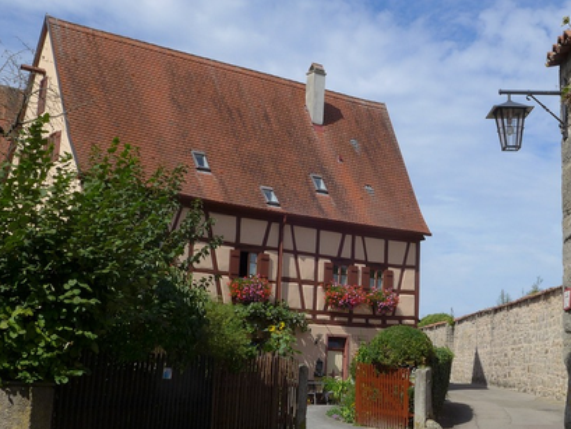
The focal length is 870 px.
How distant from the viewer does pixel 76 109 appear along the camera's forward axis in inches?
863

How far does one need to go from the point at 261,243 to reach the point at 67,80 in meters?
6.73

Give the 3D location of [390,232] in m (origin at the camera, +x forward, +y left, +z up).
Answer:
(26.08, -3.17, -0.55)

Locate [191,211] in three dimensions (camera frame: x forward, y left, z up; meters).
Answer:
(12.73, 1.35, 0.04)

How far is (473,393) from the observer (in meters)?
25.5

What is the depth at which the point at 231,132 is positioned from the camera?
84.6 feet

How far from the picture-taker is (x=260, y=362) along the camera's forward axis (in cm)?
1354

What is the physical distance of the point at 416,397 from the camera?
1707 cm

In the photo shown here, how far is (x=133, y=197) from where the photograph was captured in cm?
1039

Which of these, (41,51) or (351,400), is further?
(41,51)

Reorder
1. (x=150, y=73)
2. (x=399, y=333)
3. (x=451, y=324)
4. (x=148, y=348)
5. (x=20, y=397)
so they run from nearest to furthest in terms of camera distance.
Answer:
(x=20, y=397) < (x=148, y=348) < (x=399, y=333) < (x=150, y=73) < (x=451, y=324)

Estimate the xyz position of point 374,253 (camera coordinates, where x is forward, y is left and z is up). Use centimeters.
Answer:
(2590, -269, -118)

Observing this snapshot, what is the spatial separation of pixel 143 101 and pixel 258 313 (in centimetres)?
688

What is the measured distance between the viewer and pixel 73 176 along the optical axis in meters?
9.07

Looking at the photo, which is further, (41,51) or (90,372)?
(41,51)

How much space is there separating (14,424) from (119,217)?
2.37 m

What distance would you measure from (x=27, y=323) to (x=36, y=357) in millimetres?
343

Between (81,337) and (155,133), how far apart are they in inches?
610

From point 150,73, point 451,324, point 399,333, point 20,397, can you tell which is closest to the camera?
point 20,397

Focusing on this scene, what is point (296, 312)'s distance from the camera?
24.1 metres

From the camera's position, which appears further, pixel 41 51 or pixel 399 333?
pixel 41 51

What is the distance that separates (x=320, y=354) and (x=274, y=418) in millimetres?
10782

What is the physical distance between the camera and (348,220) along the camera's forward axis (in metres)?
25.2
